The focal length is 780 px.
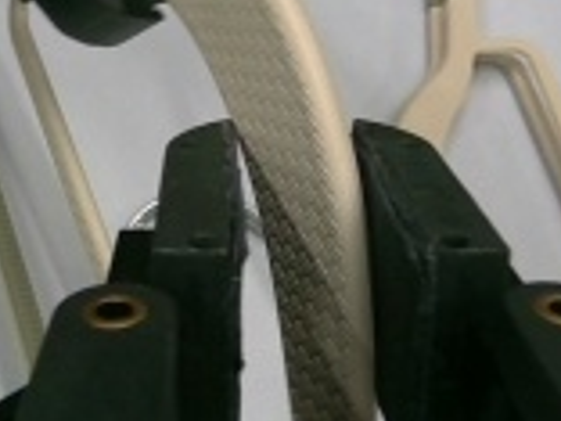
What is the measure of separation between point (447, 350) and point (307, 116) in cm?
3.0

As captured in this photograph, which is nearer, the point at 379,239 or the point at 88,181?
the point at 379,239

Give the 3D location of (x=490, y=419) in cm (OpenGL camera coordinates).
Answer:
(1.9, -1.9, -7.7)

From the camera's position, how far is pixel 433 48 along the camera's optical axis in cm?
29.6

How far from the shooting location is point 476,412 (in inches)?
3.11

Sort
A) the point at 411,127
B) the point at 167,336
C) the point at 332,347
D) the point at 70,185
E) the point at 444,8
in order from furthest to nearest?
the point at 444,8 → the point at 411,127 → the point at 70,185 → the point at 332,347 → the point at 167,336

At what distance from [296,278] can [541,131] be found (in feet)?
0.689

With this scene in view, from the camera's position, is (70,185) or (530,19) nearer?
(70,185)

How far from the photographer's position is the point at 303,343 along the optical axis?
94 mm

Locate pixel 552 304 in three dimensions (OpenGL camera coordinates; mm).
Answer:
(25, -8, -74)

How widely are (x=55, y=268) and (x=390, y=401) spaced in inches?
6.48

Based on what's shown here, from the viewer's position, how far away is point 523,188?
0.872 feet

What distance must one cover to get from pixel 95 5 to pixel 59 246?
116 millimetres

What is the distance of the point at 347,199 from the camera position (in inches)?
3.52

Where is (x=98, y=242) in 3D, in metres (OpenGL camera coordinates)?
(-0.055, -0.009, -0.233)

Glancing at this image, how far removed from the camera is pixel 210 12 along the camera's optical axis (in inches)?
4.00

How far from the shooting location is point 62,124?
253 millimetres

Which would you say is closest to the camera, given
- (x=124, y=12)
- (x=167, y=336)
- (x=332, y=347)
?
(x=167, y=336)

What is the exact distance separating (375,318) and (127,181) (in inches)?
6.83

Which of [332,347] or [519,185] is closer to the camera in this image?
[332,347]

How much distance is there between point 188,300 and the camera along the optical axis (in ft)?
0.242

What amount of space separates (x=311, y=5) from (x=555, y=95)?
0.097 metres

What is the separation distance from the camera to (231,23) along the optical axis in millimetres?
96
